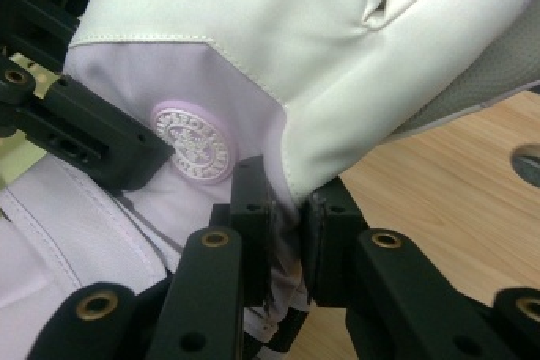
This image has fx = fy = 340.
From the camera's view, which side of the round embossed lilac badge faces away from the glove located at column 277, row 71, left or right, so a sideways reach there won't hit the glove?
Answer:
Left
Shove the glove away from the round embossed lilac badge: does it go right or left in this picture?
Answer:
Right
If paint floods the photo upward from the bottom, does the round embossed lilac badge stay clear of it longer than the glove?
Answer:
No
